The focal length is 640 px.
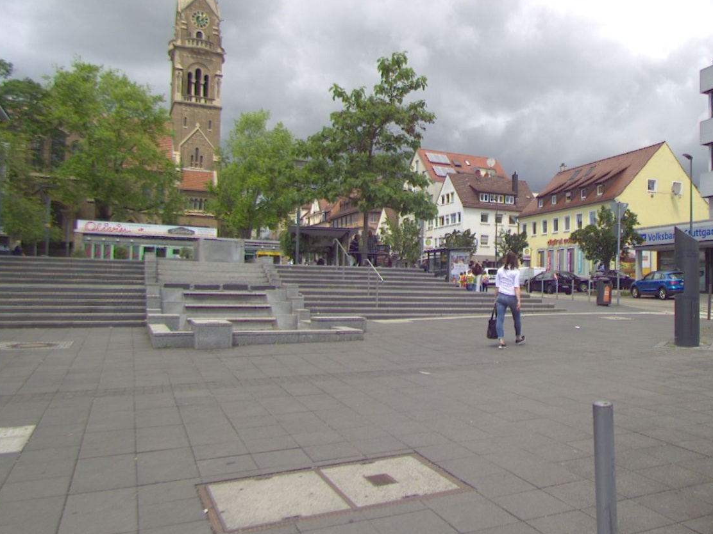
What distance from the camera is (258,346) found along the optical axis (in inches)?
451

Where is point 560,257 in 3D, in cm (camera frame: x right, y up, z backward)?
(2055, 97, -6195)

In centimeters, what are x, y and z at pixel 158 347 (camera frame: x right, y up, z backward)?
(-329, -132, -1123)

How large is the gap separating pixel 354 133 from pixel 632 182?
128 feet

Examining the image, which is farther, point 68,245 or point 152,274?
point 68,245

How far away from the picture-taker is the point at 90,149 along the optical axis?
67.5 m

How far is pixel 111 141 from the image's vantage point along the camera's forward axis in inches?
2470

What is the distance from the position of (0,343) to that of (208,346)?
371 centimetres

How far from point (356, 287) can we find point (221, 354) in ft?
32.1

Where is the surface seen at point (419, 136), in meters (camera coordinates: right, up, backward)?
(2.46, 4.91, -24.54)

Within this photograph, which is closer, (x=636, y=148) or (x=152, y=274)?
(x=152, y=274)

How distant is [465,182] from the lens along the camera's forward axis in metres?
78.0

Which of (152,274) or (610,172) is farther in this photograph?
(610,172)

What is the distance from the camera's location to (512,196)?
7760cm

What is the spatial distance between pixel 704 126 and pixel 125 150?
50.8 metres

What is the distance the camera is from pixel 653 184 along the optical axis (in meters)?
55.1

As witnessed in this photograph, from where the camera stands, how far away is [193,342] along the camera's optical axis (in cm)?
1156

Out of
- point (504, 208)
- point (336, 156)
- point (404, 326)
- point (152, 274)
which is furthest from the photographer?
point (504, 208)

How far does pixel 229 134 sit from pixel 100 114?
13.3 meters

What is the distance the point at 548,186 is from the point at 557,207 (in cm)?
850

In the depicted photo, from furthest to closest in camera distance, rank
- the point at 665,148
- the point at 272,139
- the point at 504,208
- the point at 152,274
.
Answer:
the point at 504,208, the point at 272,139, the point at 665,148, the point at 152,274

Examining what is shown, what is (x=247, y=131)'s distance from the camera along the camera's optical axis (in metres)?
72.8

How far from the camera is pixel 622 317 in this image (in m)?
17.1
